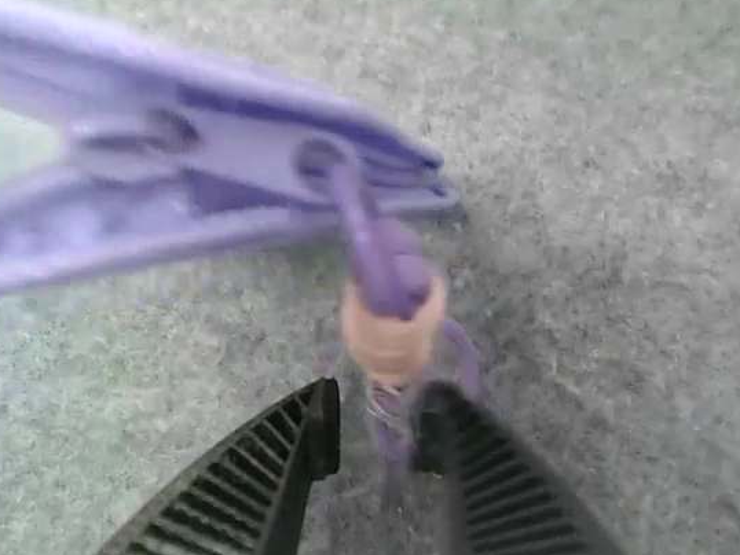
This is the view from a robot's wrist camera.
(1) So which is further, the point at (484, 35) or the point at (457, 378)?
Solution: The point at (484, 35).
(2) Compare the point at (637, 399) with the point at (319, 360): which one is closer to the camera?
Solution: The point at (637, 399).
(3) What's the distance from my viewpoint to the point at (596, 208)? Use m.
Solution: 0.23 m.
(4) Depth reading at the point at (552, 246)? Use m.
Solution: 0.23 m.
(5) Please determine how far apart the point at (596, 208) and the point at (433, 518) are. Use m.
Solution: 0.13 m.
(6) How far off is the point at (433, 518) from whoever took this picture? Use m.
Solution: 0.19 m.
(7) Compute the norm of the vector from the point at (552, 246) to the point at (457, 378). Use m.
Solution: 0.06 m.
